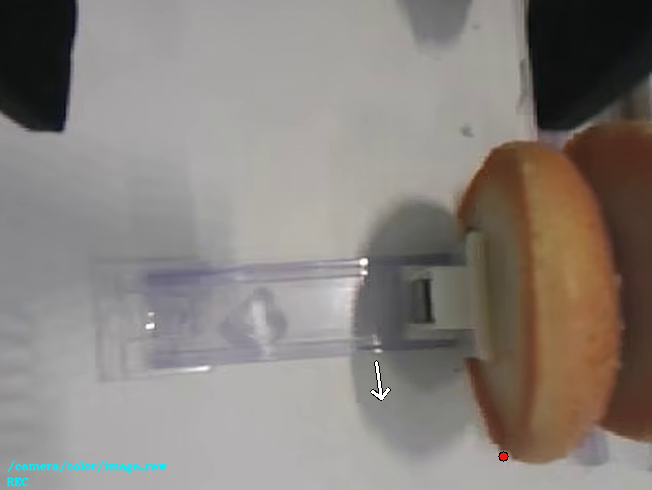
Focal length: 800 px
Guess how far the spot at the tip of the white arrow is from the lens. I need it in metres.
Approximately 0.280 m.

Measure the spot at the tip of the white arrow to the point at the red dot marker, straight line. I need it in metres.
Approximately 0.049 m.

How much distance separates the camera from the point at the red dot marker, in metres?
Approximately 0.287 m.

